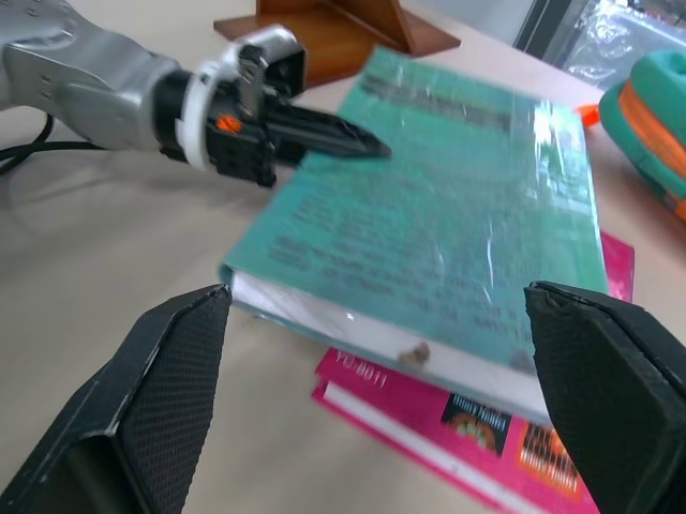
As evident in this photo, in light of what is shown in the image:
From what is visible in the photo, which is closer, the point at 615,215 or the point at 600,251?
the point at 600,251

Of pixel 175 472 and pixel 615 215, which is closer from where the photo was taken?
pixel 175 472

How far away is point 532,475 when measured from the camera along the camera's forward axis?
8.00 inches

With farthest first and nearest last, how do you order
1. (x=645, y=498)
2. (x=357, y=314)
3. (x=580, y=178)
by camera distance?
1. (x=580, y=178)
2. (x=357, y=314)
3. (x=645, y=498)

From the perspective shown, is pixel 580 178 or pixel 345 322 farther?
pixel 580 178

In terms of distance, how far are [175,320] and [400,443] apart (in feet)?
0.542

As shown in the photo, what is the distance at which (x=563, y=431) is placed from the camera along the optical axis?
83 mm

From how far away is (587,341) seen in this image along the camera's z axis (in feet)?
0.244

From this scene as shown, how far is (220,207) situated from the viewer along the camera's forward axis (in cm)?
28.9

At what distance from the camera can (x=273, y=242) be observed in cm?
19.4

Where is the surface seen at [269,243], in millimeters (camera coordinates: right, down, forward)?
(-31, -6, 193)

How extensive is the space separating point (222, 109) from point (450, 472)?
224 millimetres

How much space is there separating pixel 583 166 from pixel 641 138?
93 millimetres

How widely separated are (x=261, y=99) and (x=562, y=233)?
0.180 m

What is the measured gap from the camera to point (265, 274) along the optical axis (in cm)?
18.1

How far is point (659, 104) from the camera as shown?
32.3 centimetres

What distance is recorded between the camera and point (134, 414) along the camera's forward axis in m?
0.059

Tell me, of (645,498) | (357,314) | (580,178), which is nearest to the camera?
(645,498)

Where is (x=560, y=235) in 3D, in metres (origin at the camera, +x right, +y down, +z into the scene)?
(0.119, -0.012, 0.225)

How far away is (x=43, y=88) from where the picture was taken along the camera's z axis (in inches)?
8.94

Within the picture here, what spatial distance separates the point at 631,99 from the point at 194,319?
403mm

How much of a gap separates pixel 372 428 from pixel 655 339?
163 millimetres

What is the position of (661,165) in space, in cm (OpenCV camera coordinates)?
(25.1, -7.1, 32.2)
